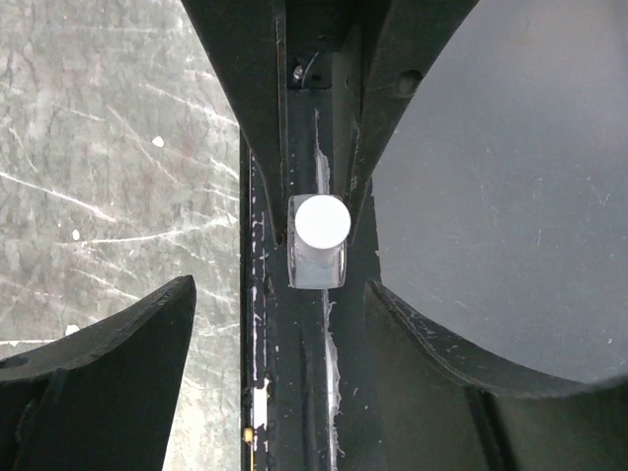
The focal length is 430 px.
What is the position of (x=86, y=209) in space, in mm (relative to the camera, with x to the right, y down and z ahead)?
(-190, -21, 346)

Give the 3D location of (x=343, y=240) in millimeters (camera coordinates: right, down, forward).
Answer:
(8, 1, 119)

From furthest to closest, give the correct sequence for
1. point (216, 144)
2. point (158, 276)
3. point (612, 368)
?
point (612, 368) → point (216, 144) → point (158, 276)

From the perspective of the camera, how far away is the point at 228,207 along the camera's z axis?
1.232 ft

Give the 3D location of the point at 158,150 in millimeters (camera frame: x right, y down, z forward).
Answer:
(-139, -75, 373)

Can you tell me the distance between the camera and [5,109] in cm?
35.0

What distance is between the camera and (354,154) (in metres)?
0.14

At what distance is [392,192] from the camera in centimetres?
41.5

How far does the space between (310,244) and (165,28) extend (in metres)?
0.38

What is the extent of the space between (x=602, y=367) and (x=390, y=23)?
45.3cm

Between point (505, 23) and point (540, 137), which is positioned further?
point (505, 23)

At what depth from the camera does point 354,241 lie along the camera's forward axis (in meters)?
0.39

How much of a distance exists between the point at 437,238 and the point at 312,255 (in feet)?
1.04

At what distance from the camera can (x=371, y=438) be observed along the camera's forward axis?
35.0cm

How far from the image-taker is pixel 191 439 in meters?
0.32

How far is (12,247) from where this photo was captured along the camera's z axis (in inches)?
12.79

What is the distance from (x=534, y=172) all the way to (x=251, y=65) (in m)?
0.44

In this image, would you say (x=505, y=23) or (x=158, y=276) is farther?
(x=505, y=23)

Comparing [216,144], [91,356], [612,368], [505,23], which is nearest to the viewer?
[91,356]

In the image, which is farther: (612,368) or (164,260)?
(612,368)

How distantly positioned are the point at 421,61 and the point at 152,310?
0.312 feet

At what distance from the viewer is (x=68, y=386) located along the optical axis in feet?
0.21

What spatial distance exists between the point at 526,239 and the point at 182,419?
0.37 metres
